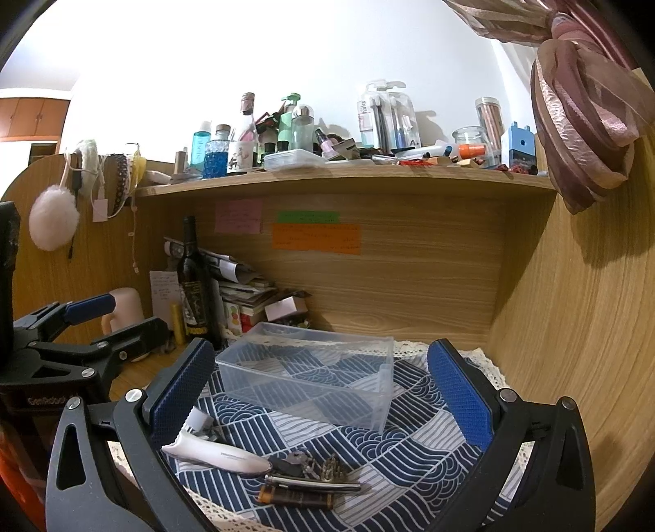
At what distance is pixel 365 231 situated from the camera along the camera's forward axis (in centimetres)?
51.7

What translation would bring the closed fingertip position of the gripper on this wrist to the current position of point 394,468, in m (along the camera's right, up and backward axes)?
(0.086, -0.197, -0.093)

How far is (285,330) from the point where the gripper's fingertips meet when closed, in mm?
355

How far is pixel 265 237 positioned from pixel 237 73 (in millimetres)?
511

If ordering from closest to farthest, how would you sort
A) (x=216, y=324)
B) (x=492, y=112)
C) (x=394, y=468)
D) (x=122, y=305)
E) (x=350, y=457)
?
(x=394, y=468), (x=350, y=457), (x=492, y=112), (x=122, y=305), (x=216, y=324)

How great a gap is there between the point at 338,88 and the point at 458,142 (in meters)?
0.32

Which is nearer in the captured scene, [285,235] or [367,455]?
[367,455]

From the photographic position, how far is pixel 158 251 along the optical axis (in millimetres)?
520

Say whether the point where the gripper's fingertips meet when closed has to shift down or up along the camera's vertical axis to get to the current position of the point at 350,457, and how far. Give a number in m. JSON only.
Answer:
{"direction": "down", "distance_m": 0.191}

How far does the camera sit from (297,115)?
400 mm

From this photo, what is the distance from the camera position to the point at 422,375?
0.41m

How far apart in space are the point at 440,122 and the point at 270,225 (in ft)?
1.50

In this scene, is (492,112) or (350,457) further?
(492,112)

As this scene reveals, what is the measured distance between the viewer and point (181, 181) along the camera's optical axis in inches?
16.42

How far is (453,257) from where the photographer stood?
0.47m

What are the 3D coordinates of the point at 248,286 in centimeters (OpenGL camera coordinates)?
(-15.6, -3.2, -52.8)

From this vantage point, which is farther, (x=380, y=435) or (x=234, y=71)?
(x=234, y=71)

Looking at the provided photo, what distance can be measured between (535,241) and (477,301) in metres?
0.21

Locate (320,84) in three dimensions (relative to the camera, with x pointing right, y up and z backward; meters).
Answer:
(-0.002, 0.447, -0.486)

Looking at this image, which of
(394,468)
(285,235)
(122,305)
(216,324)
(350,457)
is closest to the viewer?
(394,468)

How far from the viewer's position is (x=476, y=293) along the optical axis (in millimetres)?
463

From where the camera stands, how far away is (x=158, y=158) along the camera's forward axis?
68.2 centimetres

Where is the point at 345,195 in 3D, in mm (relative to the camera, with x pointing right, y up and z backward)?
(50, 159, -512)

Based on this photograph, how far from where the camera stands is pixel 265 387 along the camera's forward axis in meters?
0.32

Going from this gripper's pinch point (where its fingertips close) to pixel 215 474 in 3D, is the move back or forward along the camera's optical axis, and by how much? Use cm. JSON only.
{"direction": "forward", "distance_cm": 7.2}

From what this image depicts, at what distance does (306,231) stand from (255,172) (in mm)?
226
